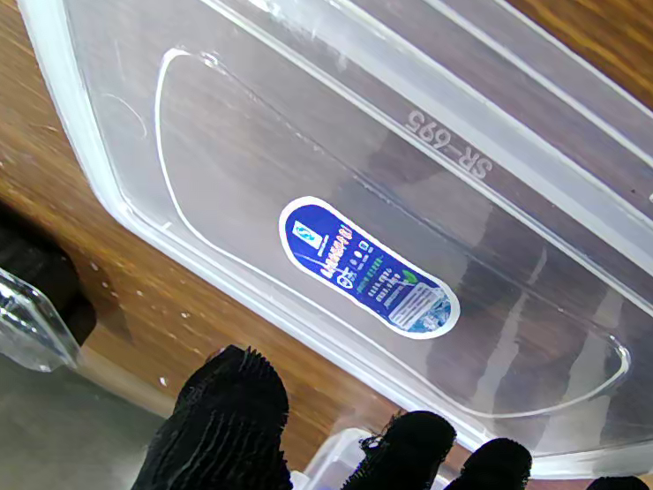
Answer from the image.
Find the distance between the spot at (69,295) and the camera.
13.6 in
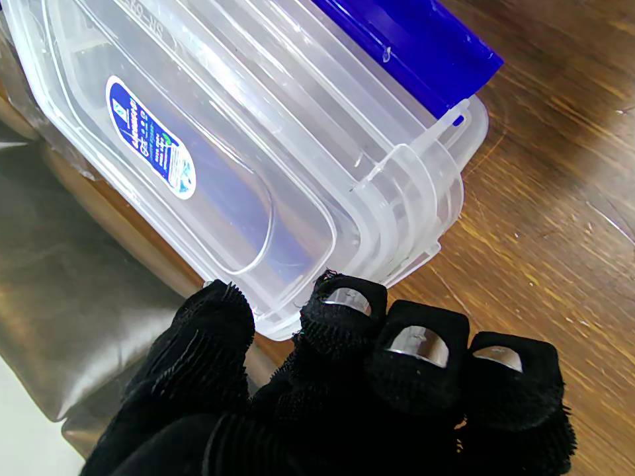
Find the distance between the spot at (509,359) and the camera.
3.6 in
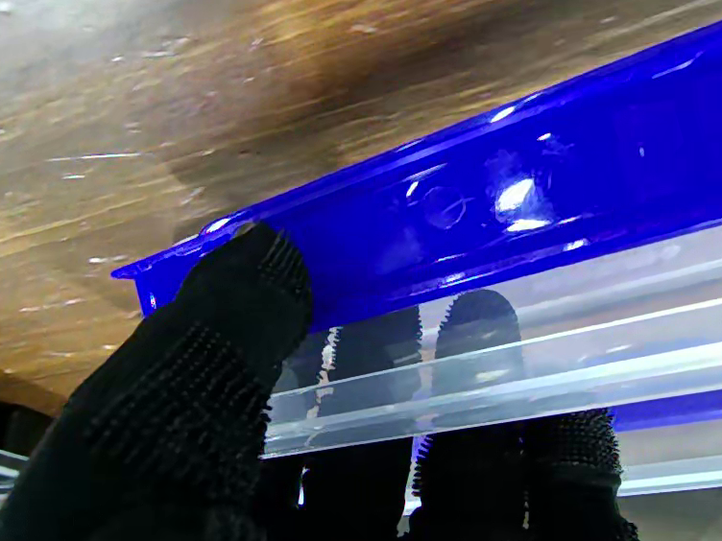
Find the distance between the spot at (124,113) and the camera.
4.2 in
